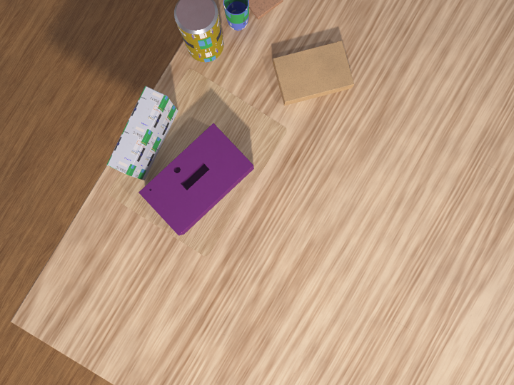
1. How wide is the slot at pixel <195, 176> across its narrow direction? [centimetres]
1.6 centimetres
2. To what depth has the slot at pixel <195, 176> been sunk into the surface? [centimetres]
3.1 centimetres
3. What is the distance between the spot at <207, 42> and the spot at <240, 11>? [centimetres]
13.1 centimetres
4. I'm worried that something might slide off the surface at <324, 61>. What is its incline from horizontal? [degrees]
0 degrees
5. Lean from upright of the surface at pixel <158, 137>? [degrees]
0 degrees
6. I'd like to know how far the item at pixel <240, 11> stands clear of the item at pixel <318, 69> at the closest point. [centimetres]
7.9 centimetres
